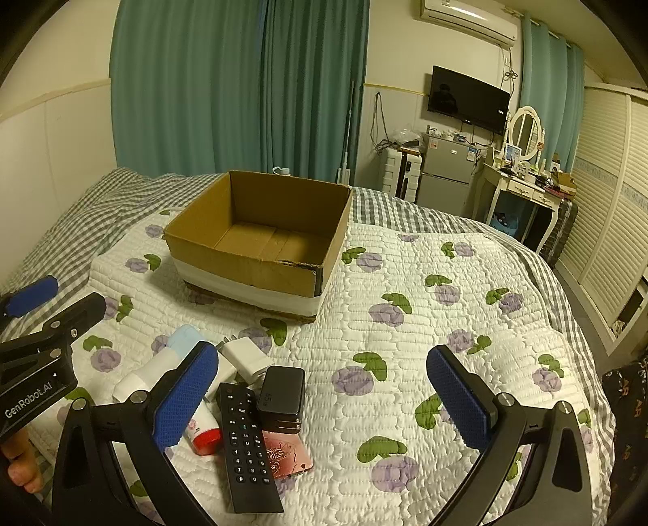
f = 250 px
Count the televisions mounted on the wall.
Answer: One
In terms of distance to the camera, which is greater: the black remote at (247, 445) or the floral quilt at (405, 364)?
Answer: the floral quilt
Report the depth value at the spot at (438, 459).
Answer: 0.177 m
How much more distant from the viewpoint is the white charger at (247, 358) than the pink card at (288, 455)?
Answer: 0.076 m
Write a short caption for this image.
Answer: Grippers poised over a cluttered bed in a bedroom.
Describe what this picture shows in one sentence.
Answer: Robotic gripper jaws reach over a bed with a floral quilt, where an open box sits near a small pile of items including a remote and chargers, in a bedroom with green curtains.
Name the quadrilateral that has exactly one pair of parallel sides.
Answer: A trapezoid (trapezium)
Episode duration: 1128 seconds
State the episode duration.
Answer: 1128 seconds
